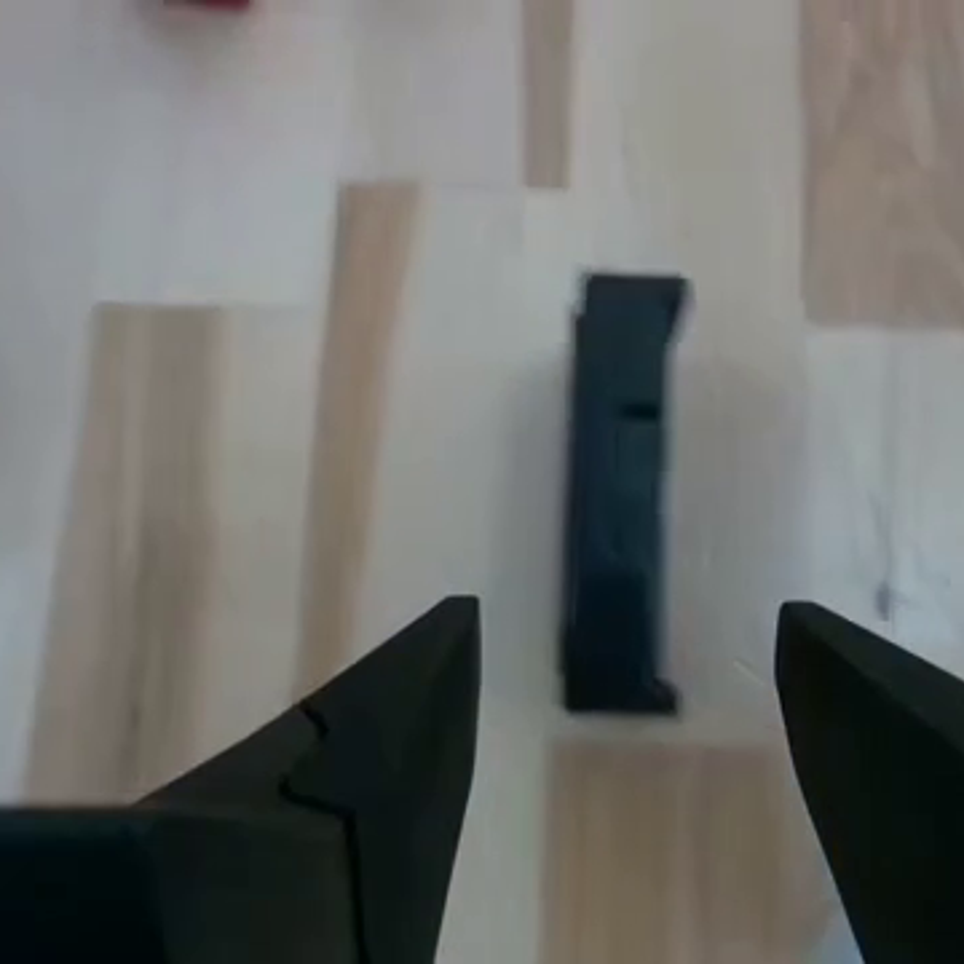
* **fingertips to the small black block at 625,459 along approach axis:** 0.029 metres
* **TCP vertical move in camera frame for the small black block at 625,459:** up
